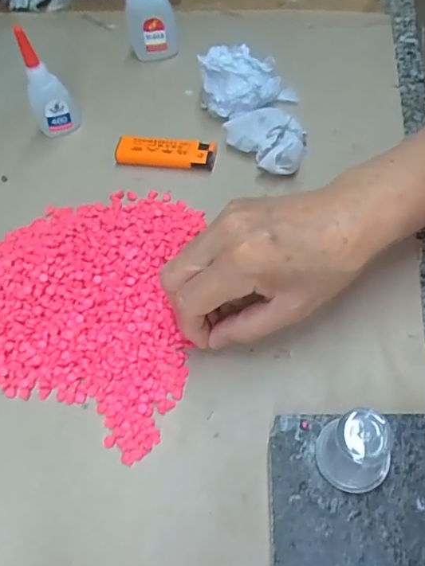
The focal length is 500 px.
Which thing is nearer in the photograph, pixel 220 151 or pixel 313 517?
pixel 313 517

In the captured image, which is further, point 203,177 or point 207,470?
point 203,177

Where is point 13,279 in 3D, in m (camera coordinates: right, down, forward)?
(-0.133, -0.002, 0.340)

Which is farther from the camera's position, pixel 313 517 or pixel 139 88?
pixel 139 88

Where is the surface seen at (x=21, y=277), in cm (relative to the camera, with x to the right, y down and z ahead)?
(-12.7, -0.4, 34.0)

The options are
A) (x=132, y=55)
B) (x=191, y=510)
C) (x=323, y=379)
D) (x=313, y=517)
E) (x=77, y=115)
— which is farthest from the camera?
(x=132, y=55)

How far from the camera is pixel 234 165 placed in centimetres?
40.6

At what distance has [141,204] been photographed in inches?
15.44

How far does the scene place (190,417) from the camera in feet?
0.977

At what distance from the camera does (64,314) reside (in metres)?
0.329

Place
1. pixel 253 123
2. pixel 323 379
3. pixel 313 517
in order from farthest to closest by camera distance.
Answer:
pixel 253 123 > pixel 323 379 > pixel 313 517

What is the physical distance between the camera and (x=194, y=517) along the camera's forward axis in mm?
269

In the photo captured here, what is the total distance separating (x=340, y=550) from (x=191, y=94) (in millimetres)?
388

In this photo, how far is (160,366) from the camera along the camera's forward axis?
31.1 centimetres

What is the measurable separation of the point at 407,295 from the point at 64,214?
0.259 metres

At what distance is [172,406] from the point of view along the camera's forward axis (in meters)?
0.301

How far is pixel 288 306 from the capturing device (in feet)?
0.913

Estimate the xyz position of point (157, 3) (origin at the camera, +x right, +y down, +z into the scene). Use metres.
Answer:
(-0.050, -0.256, 0.459)

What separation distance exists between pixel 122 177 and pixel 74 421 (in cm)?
20.7

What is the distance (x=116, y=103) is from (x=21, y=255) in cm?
19.5

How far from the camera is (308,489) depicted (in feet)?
0.826

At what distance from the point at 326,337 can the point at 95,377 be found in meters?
0.147

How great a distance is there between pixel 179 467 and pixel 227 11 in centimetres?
47.7
